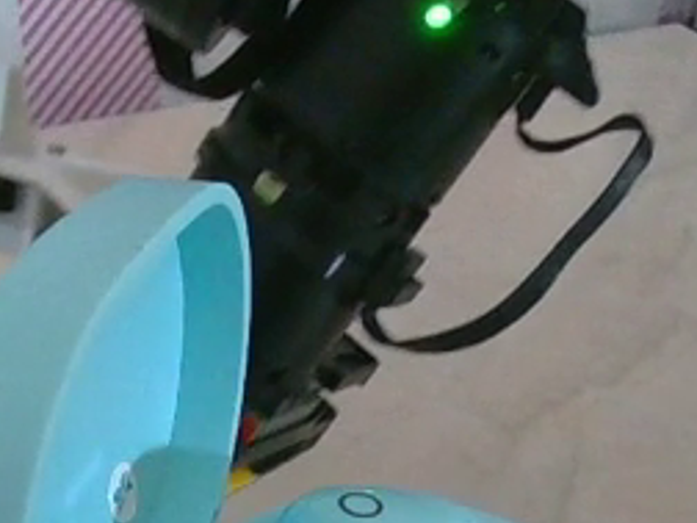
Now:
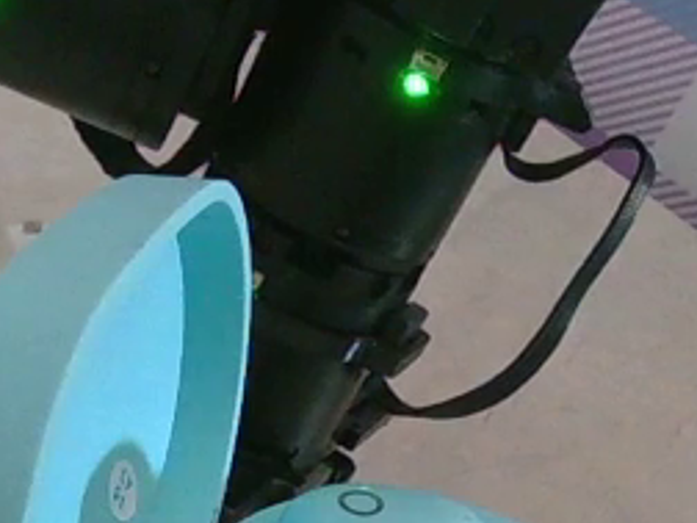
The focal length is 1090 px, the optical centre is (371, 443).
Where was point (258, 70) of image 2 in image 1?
moved
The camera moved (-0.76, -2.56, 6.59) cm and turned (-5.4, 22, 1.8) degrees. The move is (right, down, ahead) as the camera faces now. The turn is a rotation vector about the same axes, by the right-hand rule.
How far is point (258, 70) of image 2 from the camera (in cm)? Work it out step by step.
Match in image 1: it moved, so can't triangulate
Depth ≈ 22.8 cm
